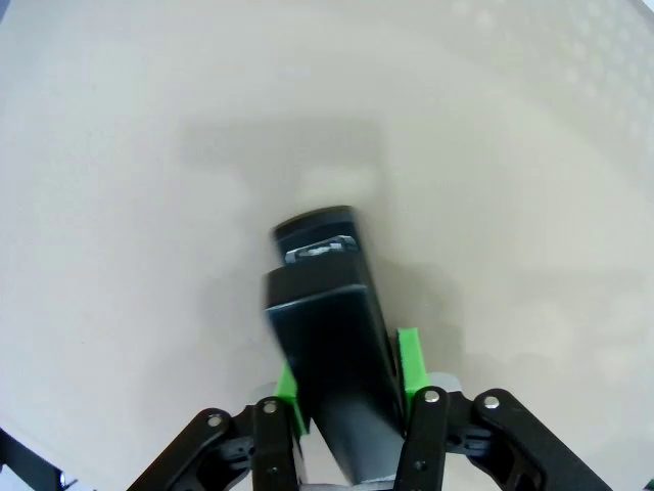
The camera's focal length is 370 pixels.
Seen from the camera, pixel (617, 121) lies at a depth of 13.3 cm.
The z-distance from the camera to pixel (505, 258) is 14.9 cm.
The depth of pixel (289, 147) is 13.7 cm.
